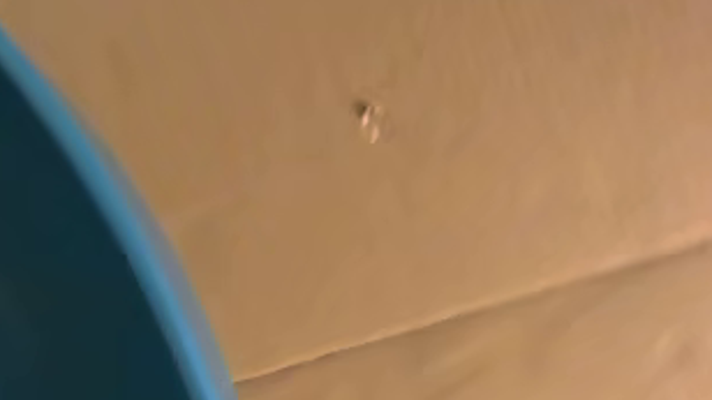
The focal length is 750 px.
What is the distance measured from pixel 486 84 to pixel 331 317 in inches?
5.69

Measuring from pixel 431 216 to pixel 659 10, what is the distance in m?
0.142

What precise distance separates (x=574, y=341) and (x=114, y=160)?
0.260m

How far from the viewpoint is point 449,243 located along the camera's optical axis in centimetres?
39.2

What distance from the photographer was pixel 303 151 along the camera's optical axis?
1.301 feet

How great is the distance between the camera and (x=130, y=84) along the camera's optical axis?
0.406 metres

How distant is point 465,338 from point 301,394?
94 mm

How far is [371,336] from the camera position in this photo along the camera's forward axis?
0.402 meters

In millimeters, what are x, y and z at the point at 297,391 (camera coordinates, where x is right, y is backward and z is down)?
(-33, -411, 106)

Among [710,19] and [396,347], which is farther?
[396,347]

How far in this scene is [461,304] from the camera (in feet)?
1.293

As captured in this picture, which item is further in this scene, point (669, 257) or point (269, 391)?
point (269, 391)

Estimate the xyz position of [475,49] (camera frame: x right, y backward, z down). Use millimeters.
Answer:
(57, -380, -73)

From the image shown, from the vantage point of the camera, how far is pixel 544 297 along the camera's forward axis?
38.8 cm

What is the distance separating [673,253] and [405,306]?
0.430 feet

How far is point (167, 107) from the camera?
40.4cm

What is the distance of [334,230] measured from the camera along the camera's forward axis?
39.9 centimetres

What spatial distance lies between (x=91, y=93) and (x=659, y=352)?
0.327 metres

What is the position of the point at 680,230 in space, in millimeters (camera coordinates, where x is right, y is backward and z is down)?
(153, -377, 15)

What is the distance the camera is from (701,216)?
375mm

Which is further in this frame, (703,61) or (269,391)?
(269,391)
